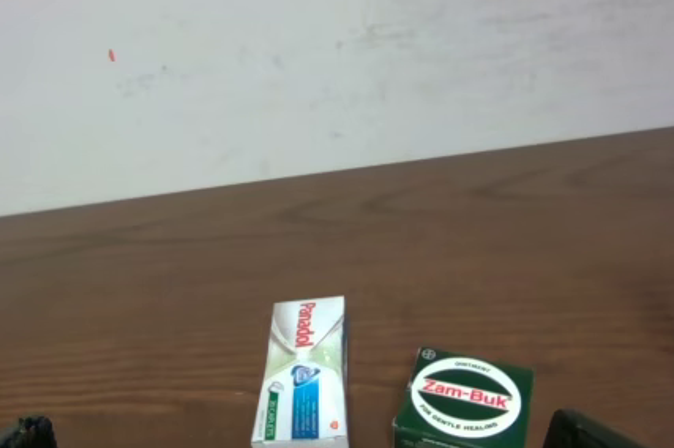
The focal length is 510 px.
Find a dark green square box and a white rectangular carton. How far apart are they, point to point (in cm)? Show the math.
Dark green square box: pixel (461, 421), depth ≈ 25.9 cm
White rectangular carton: pixel (300, 429), depth ≈ 26.8 cm
Difference across the image ≈ 8.2 cm
Depth difference = 26.8 − 25.9 = 0.9 cm
Distance = √(difference across the image² + depth difference²) = √(8.2² + 0.9²) = 8.2 cm
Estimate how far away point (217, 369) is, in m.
0.354
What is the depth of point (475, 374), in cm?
28.2
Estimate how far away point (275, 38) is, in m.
0.536
